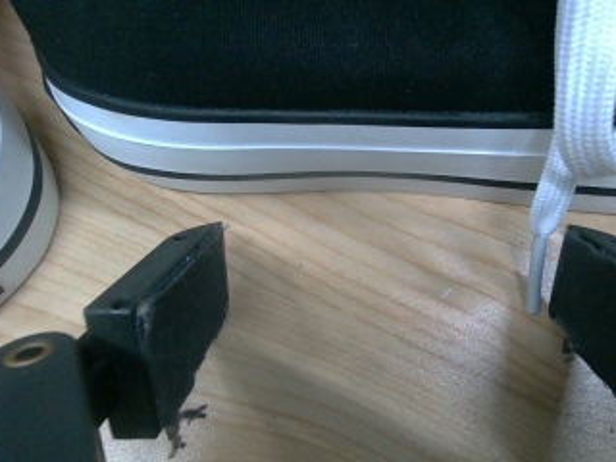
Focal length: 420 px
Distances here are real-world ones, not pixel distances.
- pixel x=85, y=441 / pixel x=218, y=397 distance: 5 cm
- estimated depth of pixel x=360, y=349: 10 cm
- nearer of pixel x=72, y=164 and the black-and-white sneaker located at x=355, y=66: The black-and-white sneaker located at x=355, y=66
